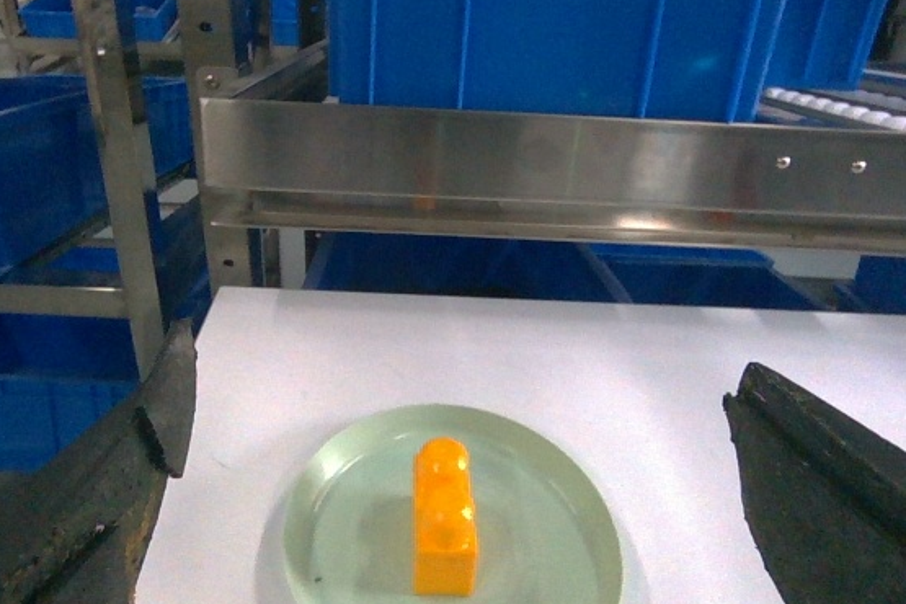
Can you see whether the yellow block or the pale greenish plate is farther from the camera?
the pale greenish plate
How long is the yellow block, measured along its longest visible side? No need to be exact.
roughly 3 in
